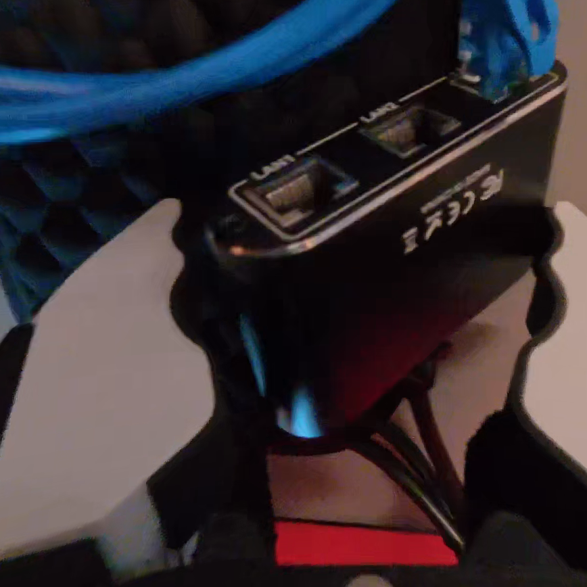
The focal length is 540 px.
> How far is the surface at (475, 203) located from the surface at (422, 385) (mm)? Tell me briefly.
Roughly 85 millimetres.
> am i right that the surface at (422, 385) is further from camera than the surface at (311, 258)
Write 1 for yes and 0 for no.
1
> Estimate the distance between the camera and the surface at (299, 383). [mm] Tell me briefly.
Looks like 103 millimetres.
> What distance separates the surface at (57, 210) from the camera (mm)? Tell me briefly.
About 150 millimetres from the camera.
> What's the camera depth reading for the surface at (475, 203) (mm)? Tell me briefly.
I'd say 100 millimetres.
